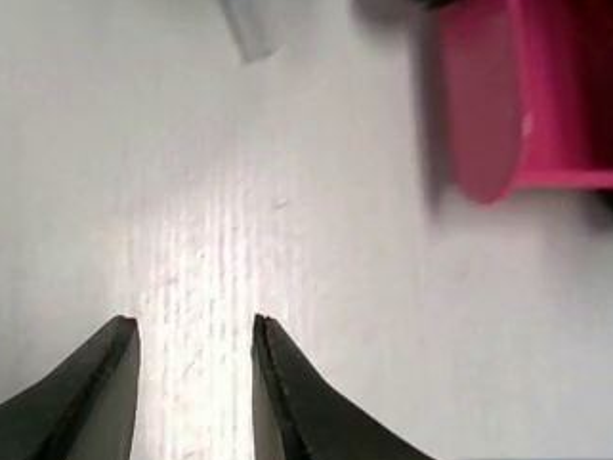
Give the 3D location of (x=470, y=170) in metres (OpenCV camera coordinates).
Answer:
(0.060, -0.022, 0.287)

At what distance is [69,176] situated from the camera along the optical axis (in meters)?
0.262

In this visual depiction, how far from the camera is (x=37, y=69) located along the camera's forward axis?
266 mm

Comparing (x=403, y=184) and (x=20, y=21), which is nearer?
(x=20, y=21)

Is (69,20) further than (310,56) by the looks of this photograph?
No

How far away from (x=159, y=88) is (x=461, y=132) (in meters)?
0.115

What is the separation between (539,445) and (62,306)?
18.8 centimetres

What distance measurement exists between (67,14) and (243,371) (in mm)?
147

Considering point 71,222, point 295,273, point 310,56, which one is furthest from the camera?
point 310,56

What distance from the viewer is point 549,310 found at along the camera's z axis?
308mm

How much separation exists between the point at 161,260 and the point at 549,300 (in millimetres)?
156

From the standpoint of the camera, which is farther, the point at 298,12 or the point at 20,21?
the point at 298,12

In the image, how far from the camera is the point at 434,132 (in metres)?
0.309

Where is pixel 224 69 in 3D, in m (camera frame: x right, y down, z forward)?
(-0.032, -0.061, 0.288)

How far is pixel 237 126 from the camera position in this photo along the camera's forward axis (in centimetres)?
28.5

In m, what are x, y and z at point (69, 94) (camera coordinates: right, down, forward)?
(-0.087, -0.050, 0.268)

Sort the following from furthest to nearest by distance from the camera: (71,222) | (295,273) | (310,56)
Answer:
(310,56), (295,273), (71,222)

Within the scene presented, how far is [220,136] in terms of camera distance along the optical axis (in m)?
0.282

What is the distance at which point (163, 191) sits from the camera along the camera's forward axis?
271 millimetres

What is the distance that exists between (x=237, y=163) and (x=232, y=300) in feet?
0.171

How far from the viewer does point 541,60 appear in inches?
12.46

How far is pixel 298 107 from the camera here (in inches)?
11.57

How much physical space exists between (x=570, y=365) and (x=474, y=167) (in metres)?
0.091
